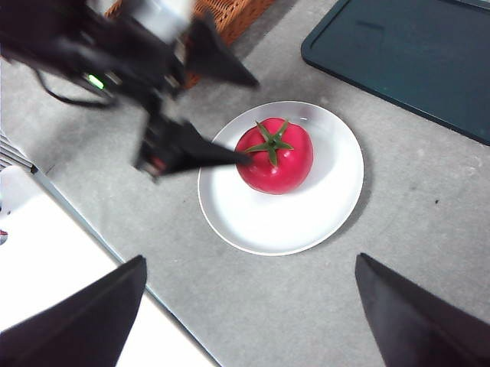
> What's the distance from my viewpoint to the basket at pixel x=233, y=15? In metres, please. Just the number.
0.432
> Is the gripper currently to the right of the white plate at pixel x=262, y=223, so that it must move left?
no
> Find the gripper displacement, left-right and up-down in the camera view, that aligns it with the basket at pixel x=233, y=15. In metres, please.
left by 0.022, up by 0.110
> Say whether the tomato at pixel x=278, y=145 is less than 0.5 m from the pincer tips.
yes
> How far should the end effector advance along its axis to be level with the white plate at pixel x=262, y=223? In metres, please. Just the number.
0.231
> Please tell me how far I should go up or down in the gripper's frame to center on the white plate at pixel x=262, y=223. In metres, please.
down by 0.107
